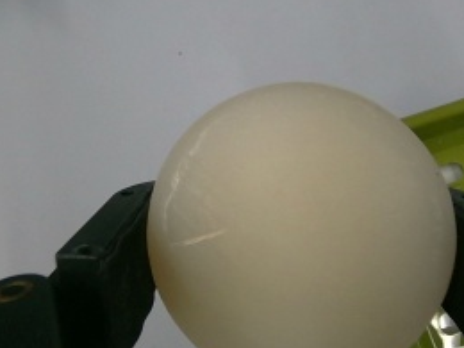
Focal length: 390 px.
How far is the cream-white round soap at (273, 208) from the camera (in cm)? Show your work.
Real span ≈ 5.9 cm
Edges: (192, 127), (409, 344)
Span in pixels = √((409 − 192)² + (344 − 127)²) = 307 px
Depth = focal length × real span / span in pixels = 390 × 5.9 / 307 = 7.5 cm
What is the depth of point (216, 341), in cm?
7.3
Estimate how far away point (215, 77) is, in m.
0.23
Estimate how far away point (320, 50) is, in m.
0.23
